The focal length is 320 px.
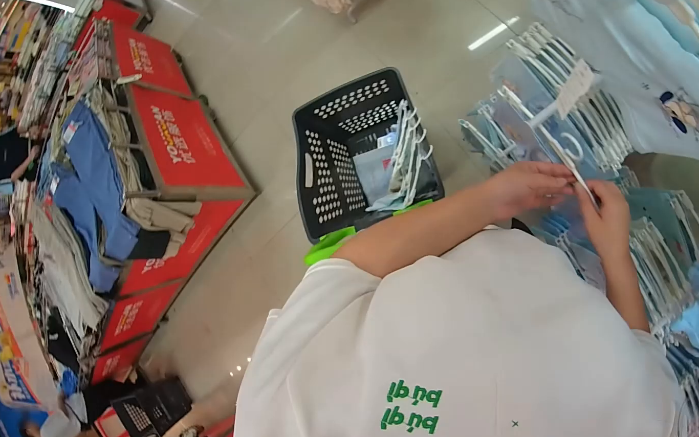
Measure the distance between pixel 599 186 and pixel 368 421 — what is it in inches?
15.54

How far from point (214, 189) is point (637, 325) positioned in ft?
4.867

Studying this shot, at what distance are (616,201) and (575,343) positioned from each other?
0.873 feet

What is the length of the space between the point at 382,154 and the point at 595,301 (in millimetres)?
1294

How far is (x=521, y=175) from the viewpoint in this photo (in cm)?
36.0

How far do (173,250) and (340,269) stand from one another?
104.6 cm

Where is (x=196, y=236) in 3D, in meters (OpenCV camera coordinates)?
(-0.809, 0.080, 1.508)

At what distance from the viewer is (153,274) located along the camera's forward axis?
146.4cm

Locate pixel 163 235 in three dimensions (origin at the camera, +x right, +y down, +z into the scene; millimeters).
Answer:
(-717, 50, 1049)

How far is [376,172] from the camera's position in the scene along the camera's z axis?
1.412 meters

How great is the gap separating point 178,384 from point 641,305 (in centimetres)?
322.8

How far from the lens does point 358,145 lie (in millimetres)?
1408

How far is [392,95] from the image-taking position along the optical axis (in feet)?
3.639

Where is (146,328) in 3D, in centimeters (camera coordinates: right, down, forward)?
(-161.1, 78.8, 195.5)

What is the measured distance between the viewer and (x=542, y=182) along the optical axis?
344mm

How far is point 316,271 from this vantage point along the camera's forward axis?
1.149ft

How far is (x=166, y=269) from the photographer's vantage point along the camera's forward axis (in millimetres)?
1497

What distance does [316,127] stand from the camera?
1115 millimetres
